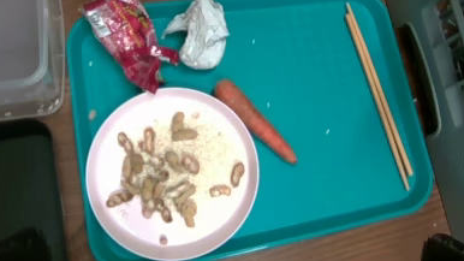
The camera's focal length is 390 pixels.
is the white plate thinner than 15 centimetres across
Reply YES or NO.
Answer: NO
